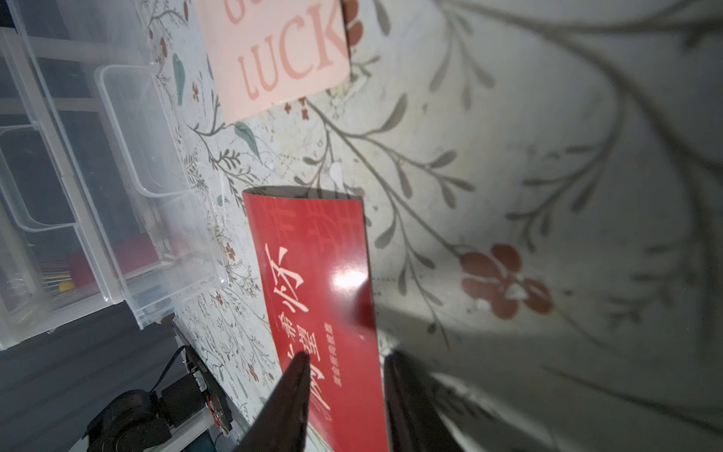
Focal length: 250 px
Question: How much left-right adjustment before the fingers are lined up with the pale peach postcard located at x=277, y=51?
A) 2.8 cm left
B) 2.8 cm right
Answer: A

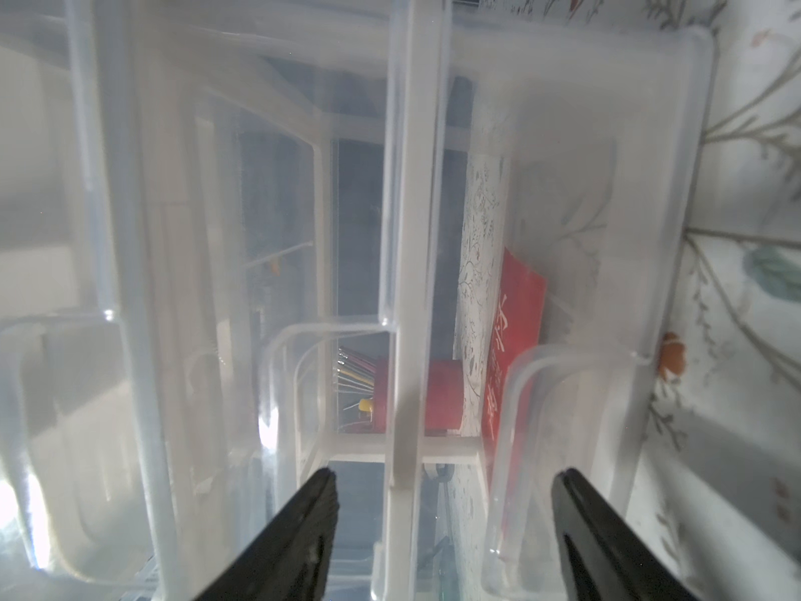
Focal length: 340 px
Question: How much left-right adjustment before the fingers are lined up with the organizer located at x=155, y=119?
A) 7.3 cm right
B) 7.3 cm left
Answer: B

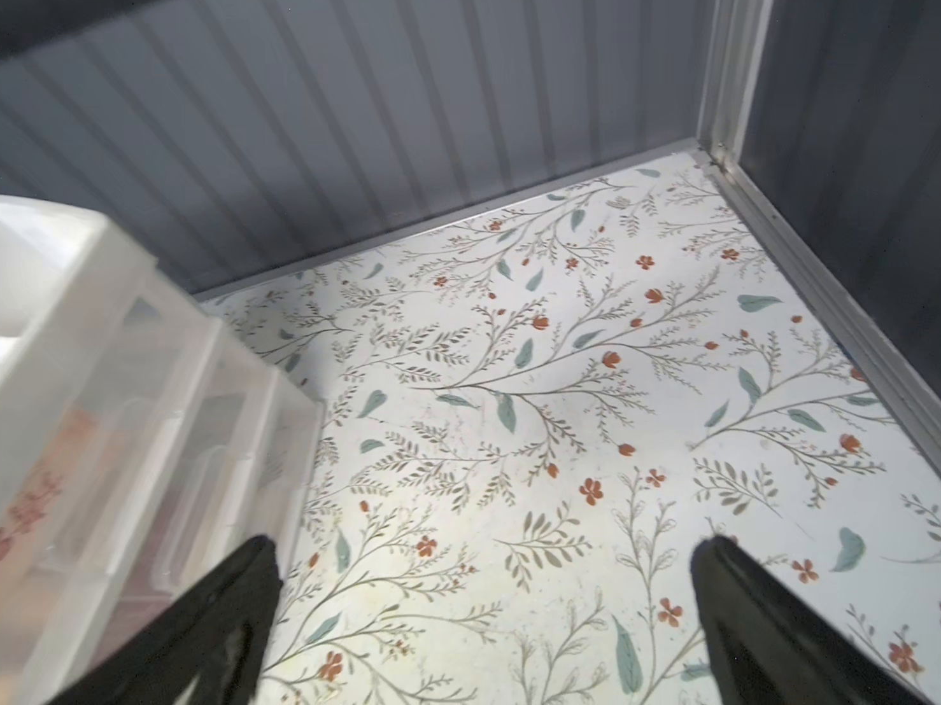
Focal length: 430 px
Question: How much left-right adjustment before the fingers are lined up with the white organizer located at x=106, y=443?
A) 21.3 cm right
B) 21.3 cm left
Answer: B

